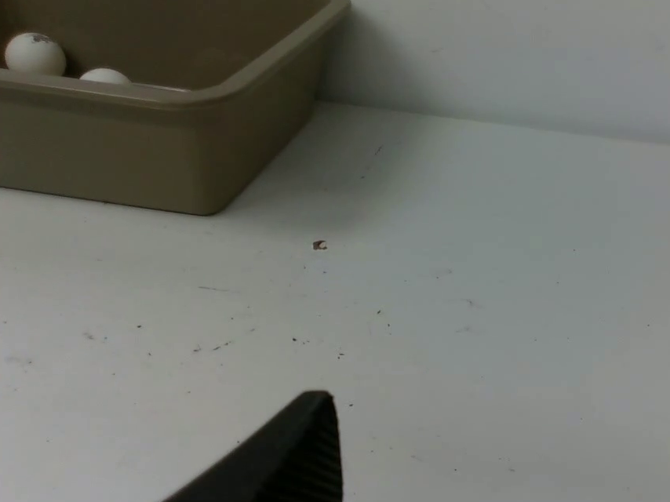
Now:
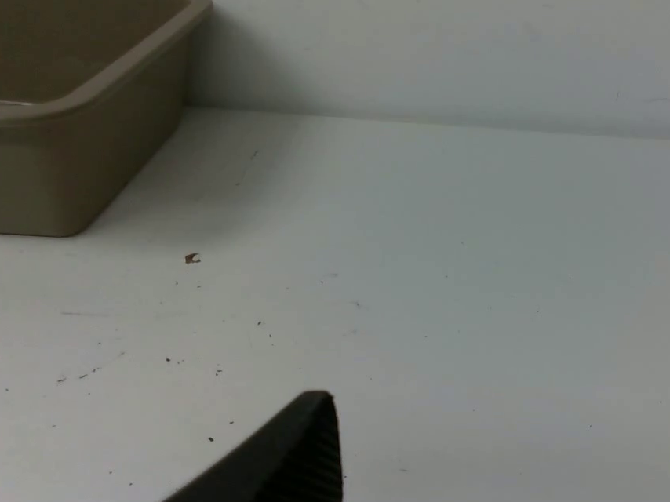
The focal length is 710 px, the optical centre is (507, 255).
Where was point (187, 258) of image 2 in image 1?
[315, 244]
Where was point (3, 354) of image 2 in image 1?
[146, 320]
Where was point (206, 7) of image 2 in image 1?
[345, 6]
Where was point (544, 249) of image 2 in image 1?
[658, 261]
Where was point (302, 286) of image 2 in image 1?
[419, 280]
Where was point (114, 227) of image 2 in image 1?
[250, 210]
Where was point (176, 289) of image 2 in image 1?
[303, 273]
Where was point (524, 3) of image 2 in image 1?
[654, 12]
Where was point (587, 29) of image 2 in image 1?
out of view
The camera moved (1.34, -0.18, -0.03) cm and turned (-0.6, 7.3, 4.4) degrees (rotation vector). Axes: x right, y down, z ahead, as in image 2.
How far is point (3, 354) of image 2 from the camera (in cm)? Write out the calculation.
In image 1: (146, 320)
Lens distortion: small
Without the rotation = (146, 320) rotated by (0.6, -7.3, -4.4) degrees = (31, 351)
Shift in x = 31 − 3 = 28 px
Pixels from centre = 31 − 507 = -476 px
Depth = (focal length × move right − pixels from centre × move ahead) ÷ shift = (710 × 1.34 − (-476) × (-0.03)) ÷ 28 = (951.4 − 14.28) ÷ 28 = 937.12 ÷ 28 = 33.5 cm
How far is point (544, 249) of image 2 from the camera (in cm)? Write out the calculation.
In image 1: (658, 261)
Lens distortion: small
Without the rotation = (658, 261) rotated by (0.6, -7.3, -4.4) degrees = (565, 246)
Shift in x = 565 − 544 = 21 px
Pixels from centre = 565 − 507 = 58 px
Depth = (focal length × move right − pixels from centre × move ahead) ÷ shift = (710 × 1.34 − 58 × (-0.03)) ÷ 21 = (951.4 − (-1.74)) ÷ 21 = 953.14 ÷ 21 = 45.4 cm
